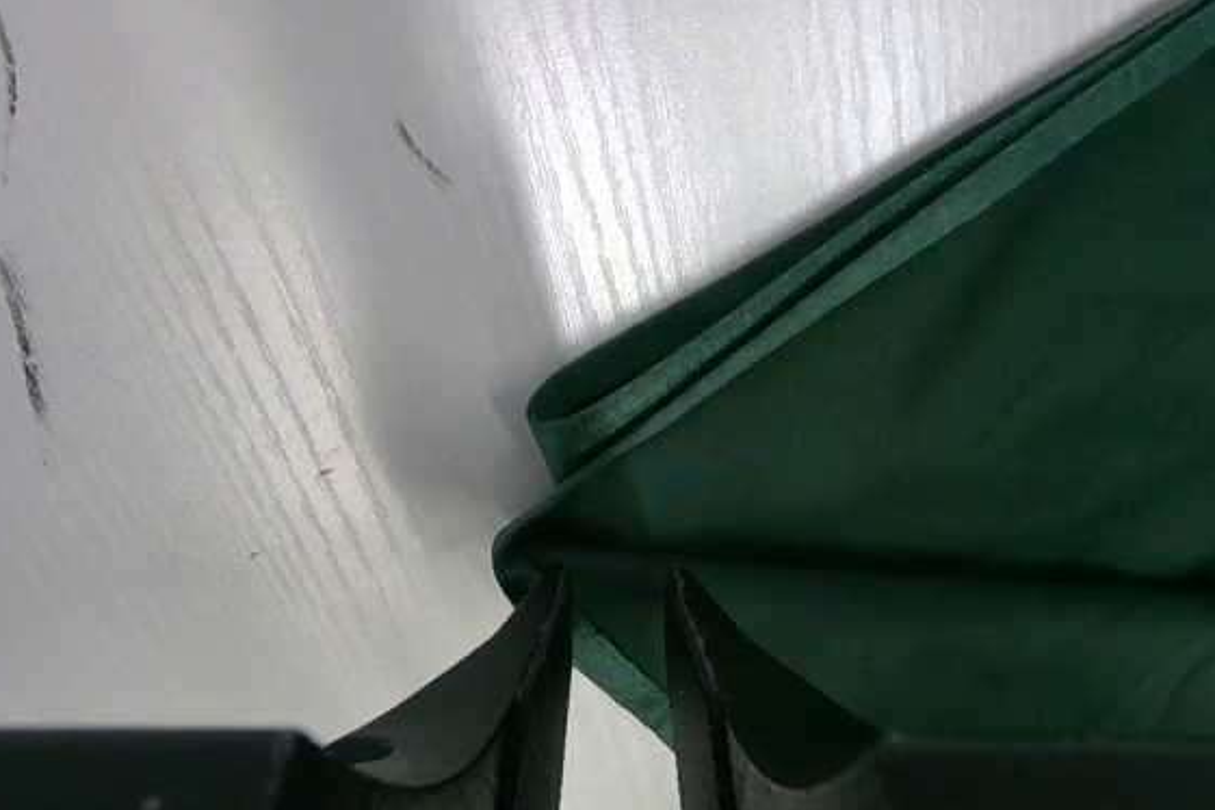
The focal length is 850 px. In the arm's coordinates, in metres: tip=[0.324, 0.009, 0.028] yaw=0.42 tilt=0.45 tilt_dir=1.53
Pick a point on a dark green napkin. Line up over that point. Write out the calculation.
Dark green napkin: pixel (982, 445)
Going straight down, the gripper lands at: (599, 549)
Offset right in the image ≈ 0.080 m
Offset up in the image ≈ 0.014 m
Image right, in the arm's axes = (cos(yaw), sin(yaw)) = (cos(0.42), sin(0.42)) = (0.913, 0.408)
Image up, in the arm's axes = (-sin(yaw), cos(yaw)) = (-0.408, 0.913)
Move = offset right · image right + offset up · image up = 0.080 · (0.913, 0.408) + 0.014 · (-0.408, 0.913) = (0.067, 0.045) m
Target = tip + move = (0.324, 0.009) + (0.067, 0.045) = (0.391, 0.054) m
Length of the move = √(0.067² + 0.045²) = 0.081 m
Lined up before the move (within 0.02 m)? 0.081 ≥ 0.02, so no
